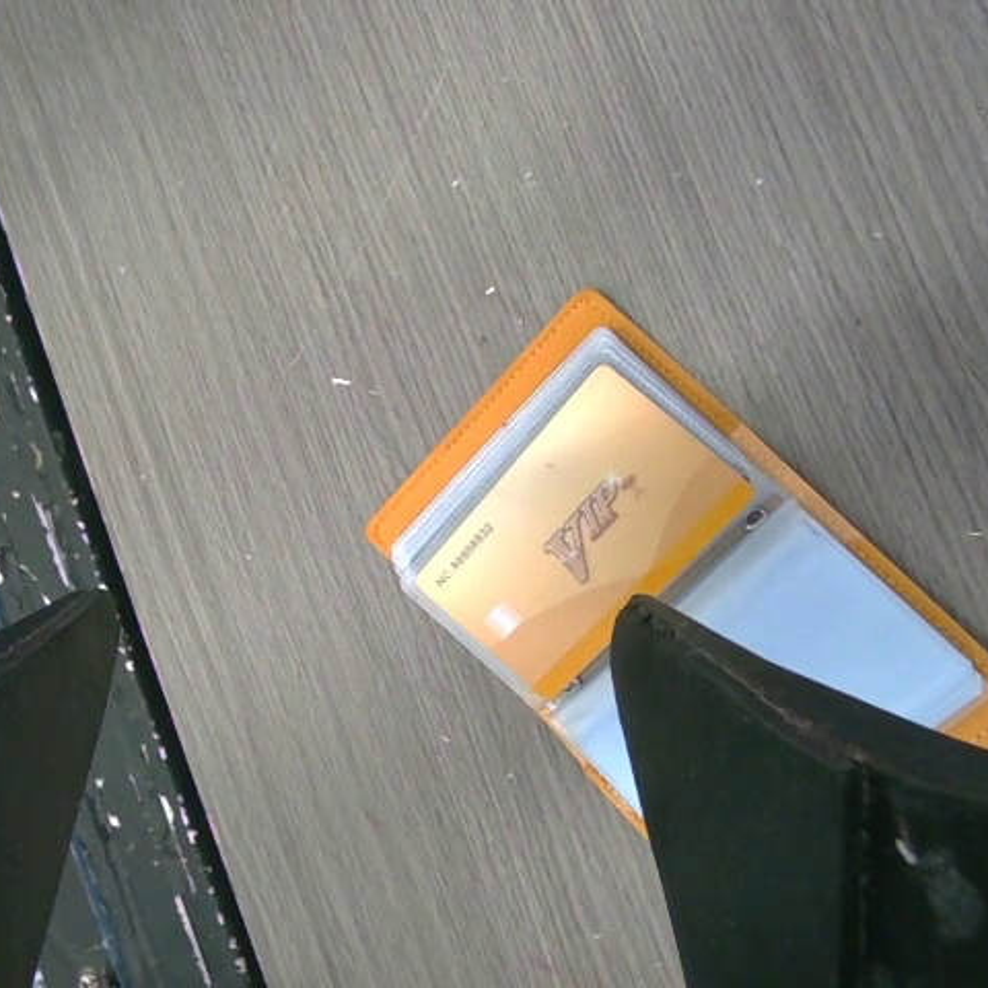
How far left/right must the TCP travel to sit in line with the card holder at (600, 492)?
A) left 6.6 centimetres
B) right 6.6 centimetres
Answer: B
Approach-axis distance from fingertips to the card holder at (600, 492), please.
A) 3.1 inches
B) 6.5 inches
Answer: A
